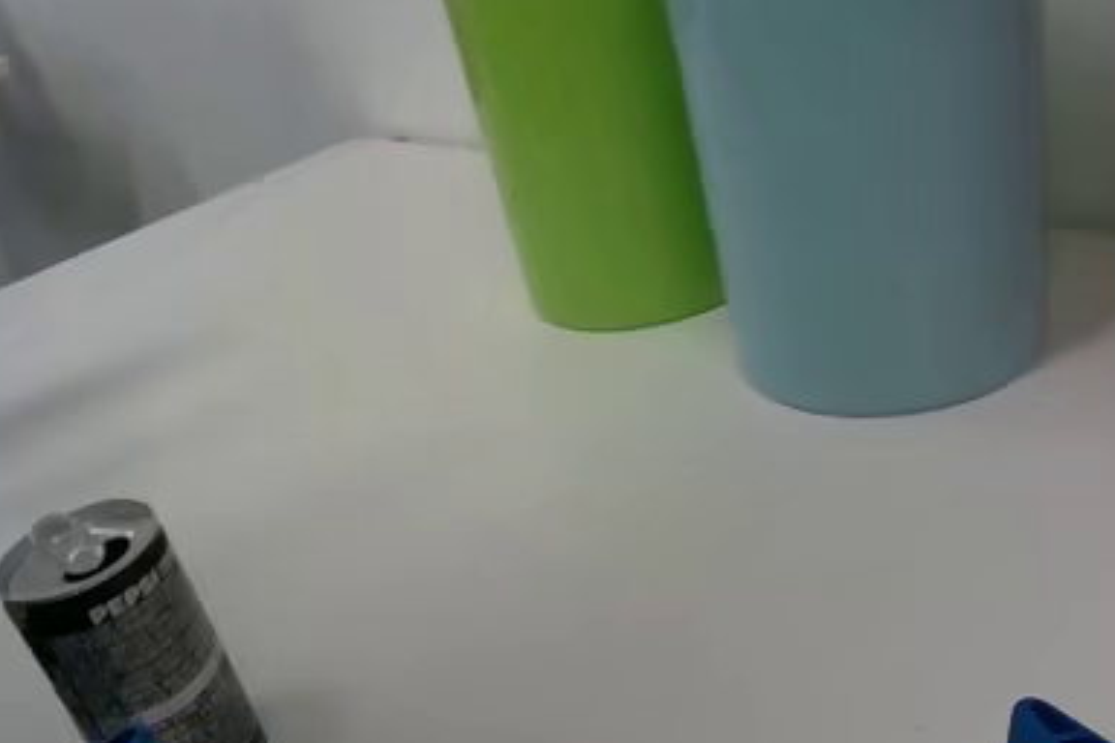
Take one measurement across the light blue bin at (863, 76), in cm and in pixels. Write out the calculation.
Real span ≈ 14.4 cm
Edges: (704, 166), (1042, 92)
Apparent span = √((1042 − 704)² + (166 − 92)²) = 346 px
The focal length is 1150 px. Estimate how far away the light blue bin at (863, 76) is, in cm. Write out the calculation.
Distance from the camera = focal length × real span ÷ apparent span = 1150 × 14.4 ÷ 346 = 47.9 cm
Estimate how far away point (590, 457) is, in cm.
54.1
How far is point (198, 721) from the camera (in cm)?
37.3
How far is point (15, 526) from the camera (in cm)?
60.6
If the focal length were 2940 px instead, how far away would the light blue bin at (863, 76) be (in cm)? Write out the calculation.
Distance from the camera = focal length × real span ÷ apparent span = 2940 × 14.4 ÷ 346 = 122.4 cm
